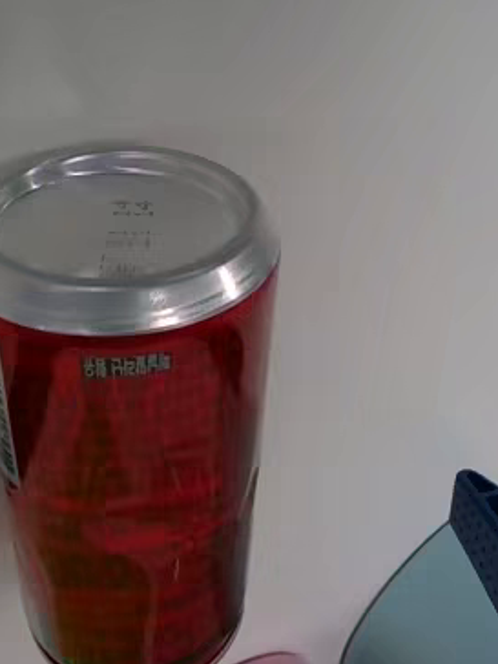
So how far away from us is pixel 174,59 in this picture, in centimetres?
Pixel 174,59 sits about 13.1 cm away.
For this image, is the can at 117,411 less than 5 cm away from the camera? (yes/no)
no
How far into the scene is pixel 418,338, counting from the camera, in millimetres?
Close to 246 mm.
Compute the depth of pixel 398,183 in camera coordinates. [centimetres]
Around 19.4 cm.
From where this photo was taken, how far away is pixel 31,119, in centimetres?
About 12.0 cm.
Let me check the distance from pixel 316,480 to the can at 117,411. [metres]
About 0.166 m, straight-line.
